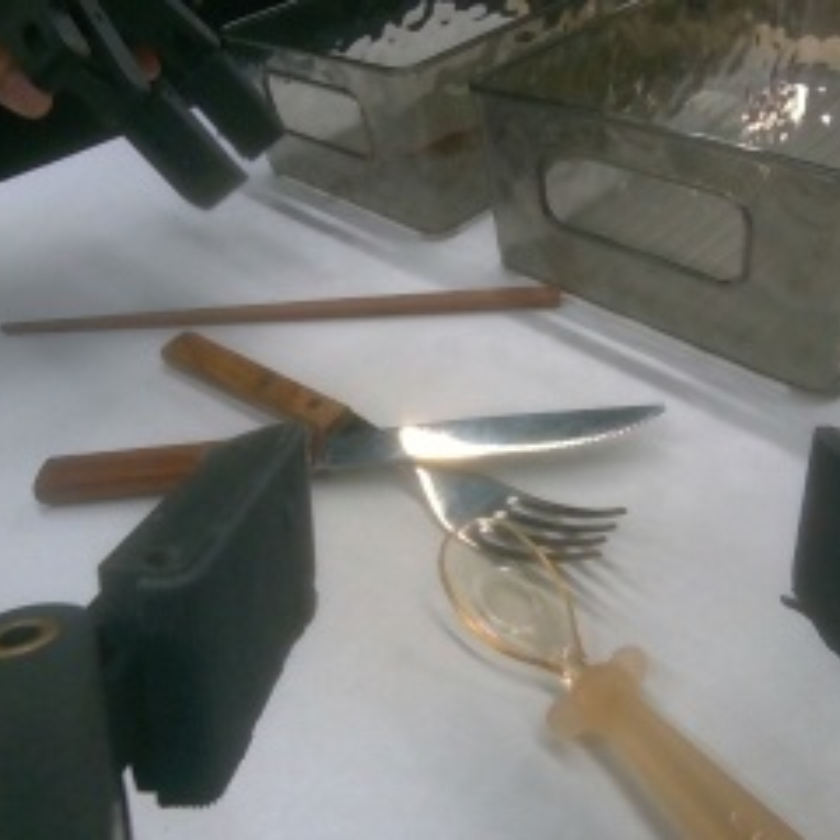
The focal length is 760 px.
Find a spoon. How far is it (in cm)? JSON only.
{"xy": [509, 596], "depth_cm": 20.4}
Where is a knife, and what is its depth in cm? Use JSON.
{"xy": [124, 474], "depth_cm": 24.5}
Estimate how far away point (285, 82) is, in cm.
36.2
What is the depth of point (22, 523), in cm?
24.9
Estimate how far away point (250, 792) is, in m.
0.174
